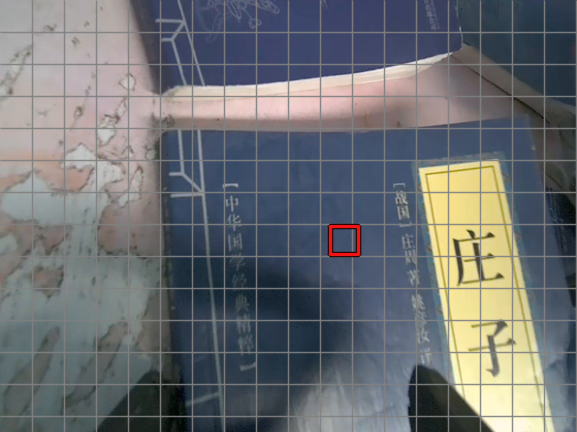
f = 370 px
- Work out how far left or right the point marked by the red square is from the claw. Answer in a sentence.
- To line the gripper up with the point marked by the red square, it needs to move 1.6 centimeters to the right.
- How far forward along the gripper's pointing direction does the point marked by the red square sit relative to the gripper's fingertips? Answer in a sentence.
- Ignoring sideways offset, the point marked by the red square is ahead of the fingertips along the approach axis by 2.6 centimeters.
